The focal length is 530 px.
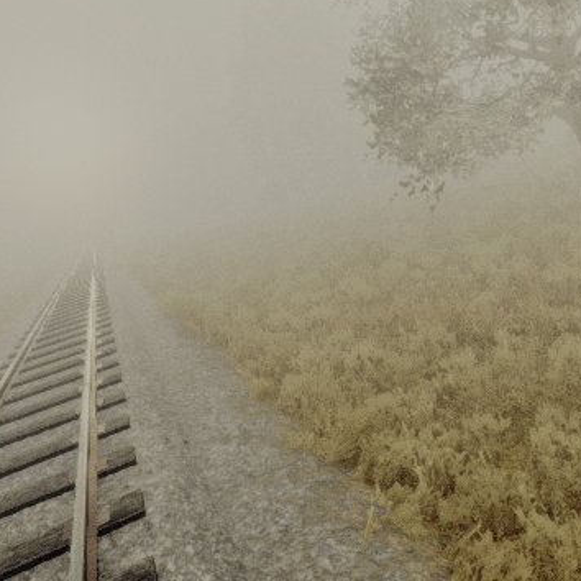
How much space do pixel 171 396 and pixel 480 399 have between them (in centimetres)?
435

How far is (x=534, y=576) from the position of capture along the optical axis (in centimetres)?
284

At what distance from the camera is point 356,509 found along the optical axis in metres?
4.13

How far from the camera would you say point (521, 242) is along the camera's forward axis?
36.8 ft

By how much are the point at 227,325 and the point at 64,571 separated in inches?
295

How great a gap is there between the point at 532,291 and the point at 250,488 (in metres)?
5.44

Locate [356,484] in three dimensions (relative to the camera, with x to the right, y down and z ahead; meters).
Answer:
(0.60, 1.78, 4.66)

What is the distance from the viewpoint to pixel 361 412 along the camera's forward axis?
516cm

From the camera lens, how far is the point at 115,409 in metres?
7.23

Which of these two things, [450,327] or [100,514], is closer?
[100,514]

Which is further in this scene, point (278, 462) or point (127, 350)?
point (127, 350)

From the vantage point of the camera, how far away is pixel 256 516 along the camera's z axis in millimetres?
4236

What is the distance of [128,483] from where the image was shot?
5.05 meters

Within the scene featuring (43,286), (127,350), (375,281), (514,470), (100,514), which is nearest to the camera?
(100,514)

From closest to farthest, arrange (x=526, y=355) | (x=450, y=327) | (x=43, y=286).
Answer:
(x=526, y=355), (x=450, y=327), (x=43, y=286)

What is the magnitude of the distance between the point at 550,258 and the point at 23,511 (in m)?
9.48

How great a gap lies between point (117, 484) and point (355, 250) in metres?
13.2

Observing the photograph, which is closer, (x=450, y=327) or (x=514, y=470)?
(x=514, y=470)

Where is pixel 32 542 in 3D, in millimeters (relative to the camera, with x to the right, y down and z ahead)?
(-2182, 2141, 4367)

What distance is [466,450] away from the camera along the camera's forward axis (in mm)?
5035
